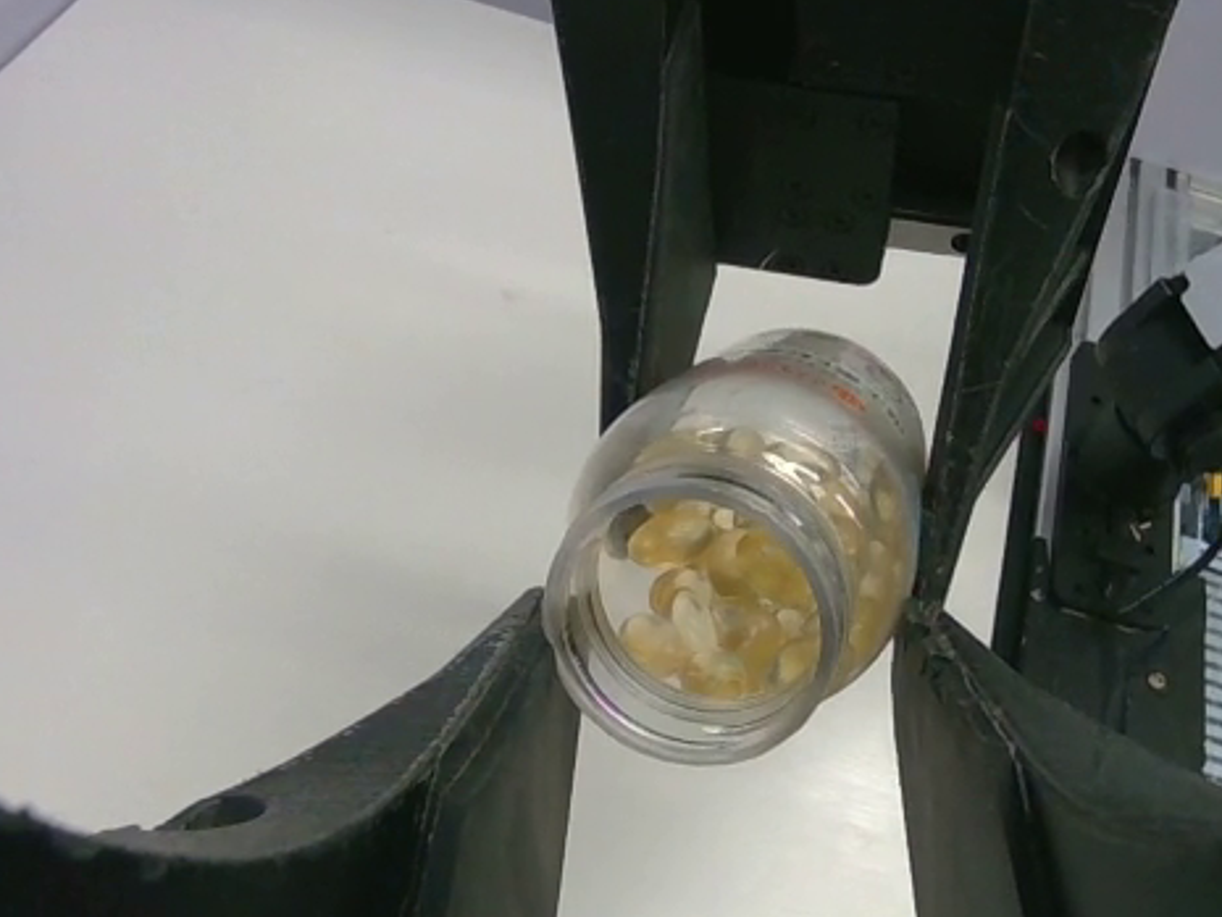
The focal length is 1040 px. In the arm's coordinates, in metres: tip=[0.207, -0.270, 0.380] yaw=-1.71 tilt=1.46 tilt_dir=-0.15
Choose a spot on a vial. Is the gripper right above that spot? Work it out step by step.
Vial: pixel (734, 563)
Spot straight below the gripper: (733, 615)
Gap right in the picture ≈ -0.003 m
Gap up in the picture ≈ -0.003 m
Picture right, in the arm's axes = (cos(yaw), sin(yaw)) = (cos(-1.71), sin(-1.71)) = (-0.139, -0.990)
Picture up, in the arm's axes = (-sin(yaw), cos(yaw)) = (0.990, -0.139)
Move = gap right · picture right + gap up · picture up = -0.003 · (-0.139, -0.990) + (-0.003) · (0.990, -0.139) = (-0.003, 0.003) m
New position = tip + move = (0.207, -0.270) + (-0.003, 0.003) = (0.204, -0.267) m
Length of the move = √((-0.003)² + 0.003²) = 0.004 m
Lined up (within 0.02 m)? 0.004 < 0.02, so yes
